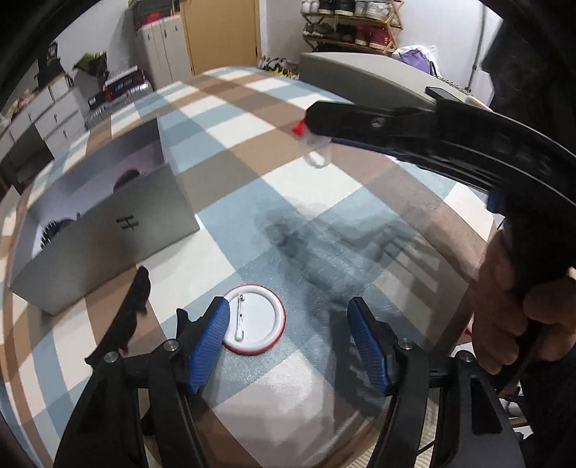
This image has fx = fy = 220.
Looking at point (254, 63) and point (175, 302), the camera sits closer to point (175, 302).
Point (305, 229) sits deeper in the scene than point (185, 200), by 1 inch.
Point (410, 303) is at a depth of 5 inches.
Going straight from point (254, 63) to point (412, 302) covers 101 inches.
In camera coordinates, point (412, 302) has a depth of 5 inches.
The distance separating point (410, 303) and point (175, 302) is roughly 6 inches.
